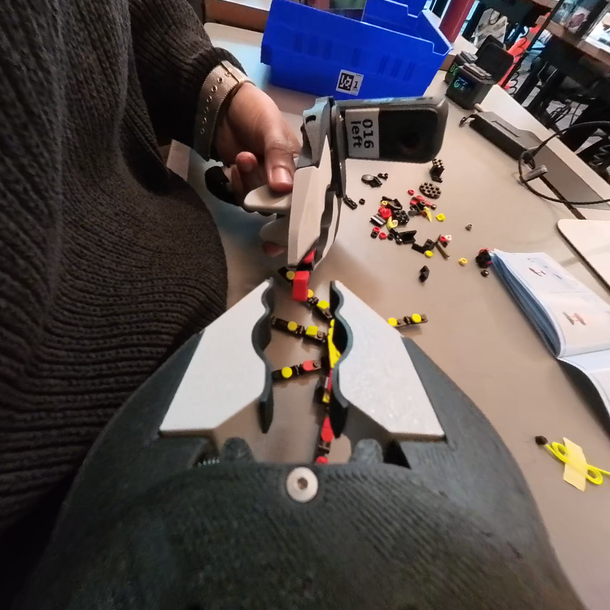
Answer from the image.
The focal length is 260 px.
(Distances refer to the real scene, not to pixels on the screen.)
Prompt: How far is the point at [233, 259] away from the point at [404, 313]?
Response: about 6.8 inches

Prompt: From the camera, how far is the point at [564, 560]?
Response: about 6.8 inches

Prompt: checking depth order, the point at [404, 313] or the point at [71, 70] nearer the camera?
Response: the point at [71, 70]

Prompt: Let me know the depth of the point at [519, 313].
Response: about 11.1 inches

